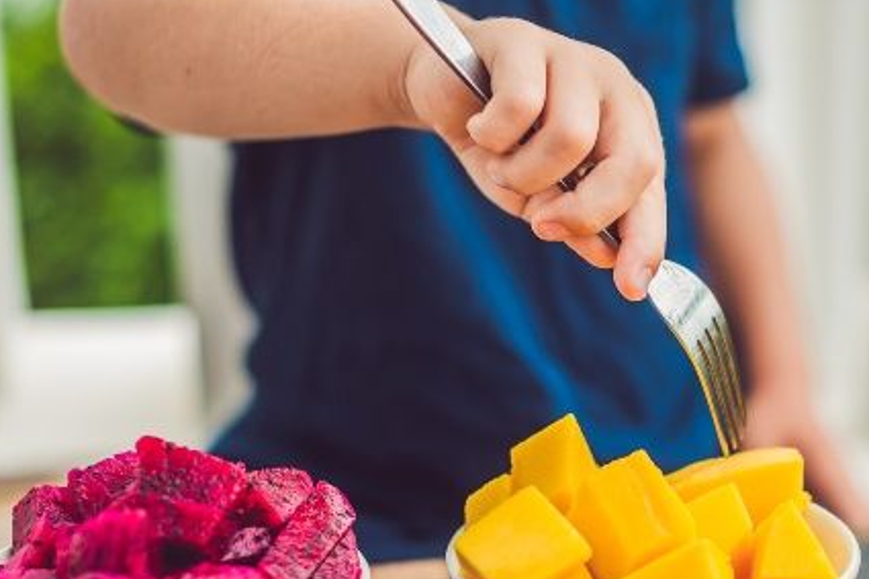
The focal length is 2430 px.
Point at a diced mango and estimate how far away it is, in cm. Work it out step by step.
Pixel: (522, 547)
Edge pixels: (461, 559), (579, 535)
Size in the image = sqrt((579 - 461)**2 + (559 - 535)**2) = 120 px
True size ~ 3.5 cm
Depth = focal length * true size / size in the image = 2430 * 3.5 / 120 = 70.9 cm
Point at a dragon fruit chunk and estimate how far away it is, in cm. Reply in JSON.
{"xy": [307, 541], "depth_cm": 69.1}
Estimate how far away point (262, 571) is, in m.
0.68
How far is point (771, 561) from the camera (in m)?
0.71
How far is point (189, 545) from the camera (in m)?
0.67
